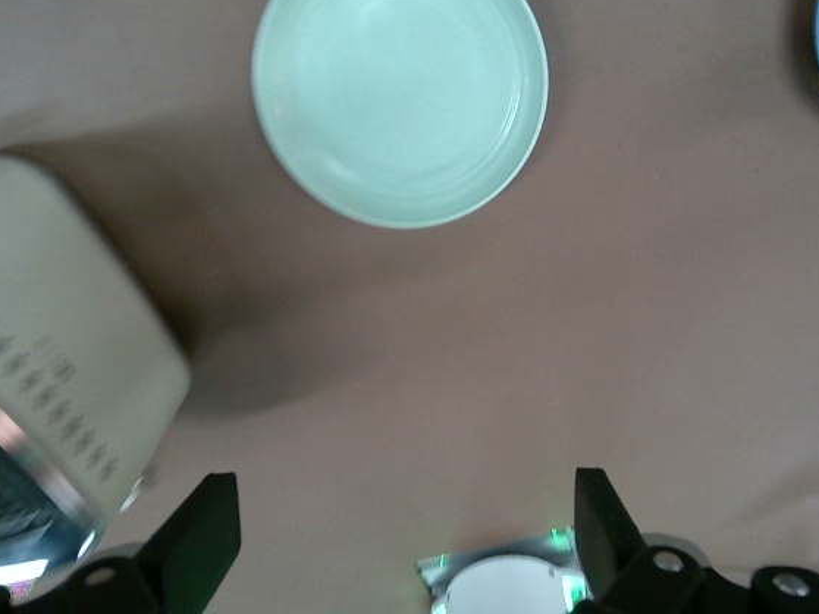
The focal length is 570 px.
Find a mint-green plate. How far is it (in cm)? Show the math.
Position in the image: (401, 78)
Opposite edges: (253, 76), (546, 76)
Size in pixels = 546 − 253 = 293 px
True size ≈ 20.0 cm
Distance from the camera = focal length × true size ÷ size in pixels = 570 × 20.0 ÷ 293 = 38.9 cm
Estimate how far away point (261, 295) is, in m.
0.484
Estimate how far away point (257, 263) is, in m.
0.470
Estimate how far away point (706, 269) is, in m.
0.485
